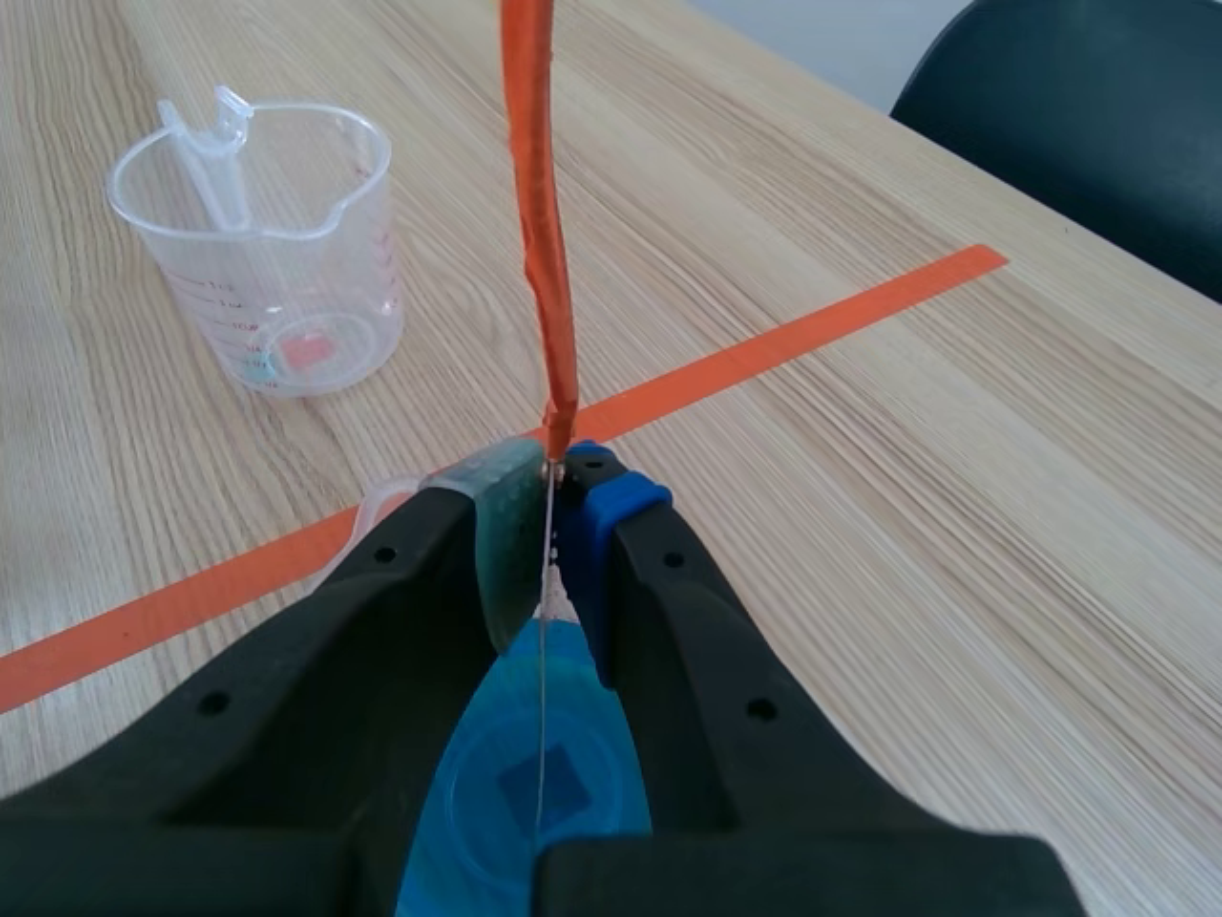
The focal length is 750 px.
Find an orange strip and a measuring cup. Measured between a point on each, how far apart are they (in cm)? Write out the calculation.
Orange strip: at (159, 616), depth ≈ 24.3 cm
Measuring cup: at (260, 211), depth ≈ 30.7 cm
Difference in the image plane ≈ 15.4 cm
Depth difference = 30.7 - 24.3 = 6.4 cm
Distance = √(difference in the image plane² + depth difference²) = √(15.4² + 6.4²) = 16.7 cm
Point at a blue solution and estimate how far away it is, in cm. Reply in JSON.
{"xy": [472, 851], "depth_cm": 19.4}
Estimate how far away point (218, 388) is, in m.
0.31
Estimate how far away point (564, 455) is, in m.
0.12
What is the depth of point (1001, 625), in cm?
25.0
